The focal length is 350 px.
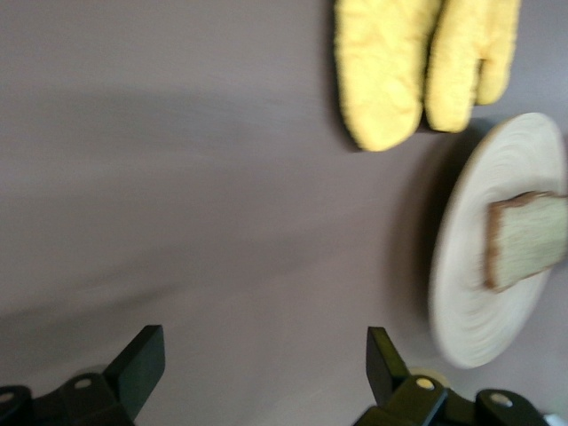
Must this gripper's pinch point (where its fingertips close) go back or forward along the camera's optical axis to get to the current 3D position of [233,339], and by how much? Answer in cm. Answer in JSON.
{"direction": "forward", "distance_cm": 7.1}

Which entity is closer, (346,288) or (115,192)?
(115,192)

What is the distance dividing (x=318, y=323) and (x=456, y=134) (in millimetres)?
243

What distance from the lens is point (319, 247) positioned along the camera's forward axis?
10.59 inches

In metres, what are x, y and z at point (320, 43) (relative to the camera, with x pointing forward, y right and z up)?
(0.234, 0.023, 0.118)

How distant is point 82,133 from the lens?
0.528 ft

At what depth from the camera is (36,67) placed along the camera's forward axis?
0.482ft

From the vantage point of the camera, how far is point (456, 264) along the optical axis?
358 millimetres

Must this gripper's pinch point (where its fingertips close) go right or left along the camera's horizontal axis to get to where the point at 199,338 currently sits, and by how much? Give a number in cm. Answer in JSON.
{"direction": "left", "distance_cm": 4.6}

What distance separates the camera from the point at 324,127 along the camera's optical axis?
0.817 ft

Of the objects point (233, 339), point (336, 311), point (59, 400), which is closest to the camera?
point (59, 400)

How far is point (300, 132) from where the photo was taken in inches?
9.34

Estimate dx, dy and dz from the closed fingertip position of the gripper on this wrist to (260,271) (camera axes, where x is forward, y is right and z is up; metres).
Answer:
(0.074, -0.008, 0.025)

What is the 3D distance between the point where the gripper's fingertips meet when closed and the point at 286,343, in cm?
10.8

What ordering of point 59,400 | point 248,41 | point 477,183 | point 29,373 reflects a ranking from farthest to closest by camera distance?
point 477,183
point 248,41
point 29,373
point 59,400

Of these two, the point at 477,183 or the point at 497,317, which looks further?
the point at 497,317

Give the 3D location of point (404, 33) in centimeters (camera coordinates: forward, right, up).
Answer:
(25.7, 8.8, 13.8)

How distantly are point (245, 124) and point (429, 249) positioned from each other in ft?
0.839

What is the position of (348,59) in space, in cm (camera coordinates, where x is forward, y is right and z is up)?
(23.0, 4.1, 10.5)

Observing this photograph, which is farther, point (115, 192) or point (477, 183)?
point (477, 183)

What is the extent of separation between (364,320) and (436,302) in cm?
7.6

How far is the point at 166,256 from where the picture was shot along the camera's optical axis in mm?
196

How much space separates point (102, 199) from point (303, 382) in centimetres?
21.4

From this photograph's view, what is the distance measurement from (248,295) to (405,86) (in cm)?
19.7

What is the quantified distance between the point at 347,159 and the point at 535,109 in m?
0.376

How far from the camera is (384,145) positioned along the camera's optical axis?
0.874 ft

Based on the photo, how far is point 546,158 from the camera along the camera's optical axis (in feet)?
1.378
